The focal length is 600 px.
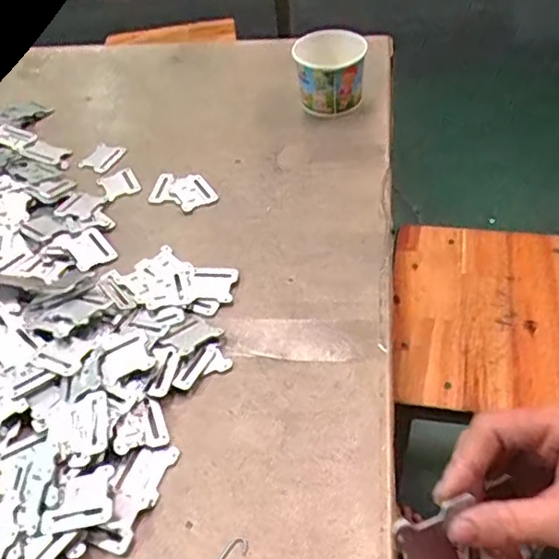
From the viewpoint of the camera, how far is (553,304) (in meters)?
0.741

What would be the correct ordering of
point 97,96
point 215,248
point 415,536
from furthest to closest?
point 97,96 → point 215,248 → point 415,536

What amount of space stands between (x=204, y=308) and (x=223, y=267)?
0.178 feet

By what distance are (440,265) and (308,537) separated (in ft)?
1.532

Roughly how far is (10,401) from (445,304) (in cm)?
50.5

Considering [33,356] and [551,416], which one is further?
[33,356]

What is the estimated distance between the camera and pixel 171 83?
846 mm

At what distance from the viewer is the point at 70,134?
2.607 feet

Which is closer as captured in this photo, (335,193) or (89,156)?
(335,193)

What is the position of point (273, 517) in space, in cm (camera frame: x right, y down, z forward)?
(-0.4, 17.6, 43.8)

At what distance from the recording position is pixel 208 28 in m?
1.252

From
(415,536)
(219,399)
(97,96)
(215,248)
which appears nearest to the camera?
(415,536)

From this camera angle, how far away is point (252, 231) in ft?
2.091

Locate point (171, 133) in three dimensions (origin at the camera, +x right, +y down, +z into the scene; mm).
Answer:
(-141, -190, 778)

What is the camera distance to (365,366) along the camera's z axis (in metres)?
0.514

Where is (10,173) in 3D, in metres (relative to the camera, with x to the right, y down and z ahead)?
(-0.323, -0.127, 0.721)

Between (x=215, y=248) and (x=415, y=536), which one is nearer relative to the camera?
(x=415, y=536)

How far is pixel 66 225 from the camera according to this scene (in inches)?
25.89

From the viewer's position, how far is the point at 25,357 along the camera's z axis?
0.533 meters

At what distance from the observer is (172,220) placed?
0.664 meters

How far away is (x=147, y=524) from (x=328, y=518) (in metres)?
0.135

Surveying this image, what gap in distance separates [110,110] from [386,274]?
478 mm

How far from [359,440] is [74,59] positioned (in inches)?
30.41
